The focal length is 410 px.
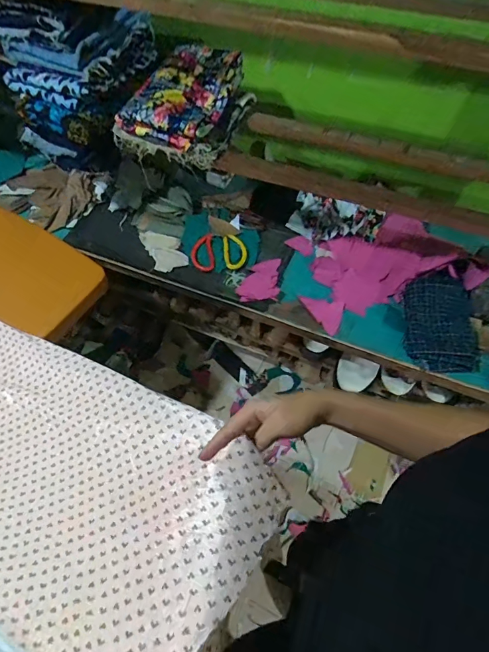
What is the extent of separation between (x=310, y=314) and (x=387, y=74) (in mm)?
507

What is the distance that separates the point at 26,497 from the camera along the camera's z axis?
0.48 metres

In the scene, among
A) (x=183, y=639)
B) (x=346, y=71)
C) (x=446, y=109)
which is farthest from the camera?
(x=446, y=109)

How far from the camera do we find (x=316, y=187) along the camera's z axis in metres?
0.77

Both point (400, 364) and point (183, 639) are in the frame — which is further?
point (400, 364)

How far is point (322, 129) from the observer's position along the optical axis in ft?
2.88

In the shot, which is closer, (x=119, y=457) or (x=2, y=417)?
(x=119, y=457)

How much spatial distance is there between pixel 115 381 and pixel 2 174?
3.090ft

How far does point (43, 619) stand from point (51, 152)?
81.7cm

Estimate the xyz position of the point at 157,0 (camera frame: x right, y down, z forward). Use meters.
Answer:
(-0.139, -0.501, 0.644)

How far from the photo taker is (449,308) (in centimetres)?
90.7

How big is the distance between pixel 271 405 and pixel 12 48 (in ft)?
2.75

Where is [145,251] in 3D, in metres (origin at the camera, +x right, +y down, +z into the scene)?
(-0.246, -0.179, 0.984)

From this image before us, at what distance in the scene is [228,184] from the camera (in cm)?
111.0

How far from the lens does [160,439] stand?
469 millimetres

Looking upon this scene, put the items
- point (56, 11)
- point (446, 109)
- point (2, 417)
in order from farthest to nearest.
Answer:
1. point (446, 109)
2. point (56, 11)
3. point (2, 417)

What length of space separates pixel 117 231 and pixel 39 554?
792 mm

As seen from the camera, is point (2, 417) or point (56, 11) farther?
point (56, 11)

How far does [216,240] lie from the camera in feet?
3.23

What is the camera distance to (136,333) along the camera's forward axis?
1.54 m

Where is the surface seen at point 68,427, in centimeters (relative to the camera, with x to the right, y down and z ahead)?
(-24.4, 14.0, 53.1)

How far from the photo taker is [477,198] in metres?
1.08

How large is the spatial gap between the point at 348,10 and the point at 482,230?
1.336 ft
